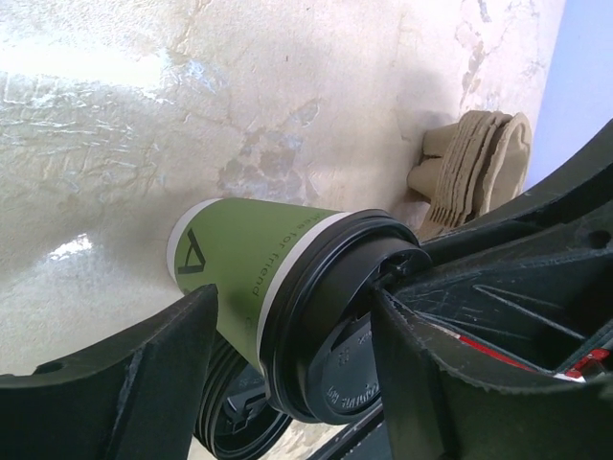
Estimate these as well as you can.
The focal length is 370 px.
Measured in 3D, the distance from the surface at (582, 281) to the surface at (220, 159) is 18 centimetres.
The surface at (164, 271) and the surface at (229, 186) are 6 centimetres apart.
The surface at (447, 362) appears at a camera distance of 8 centimetres.
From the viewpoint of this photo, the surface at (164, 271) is 21 centimetres away.
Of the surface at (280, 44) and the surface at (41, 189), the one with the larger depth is the surface at (280, 44).
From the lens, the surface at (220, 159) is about 21 centimetres away.
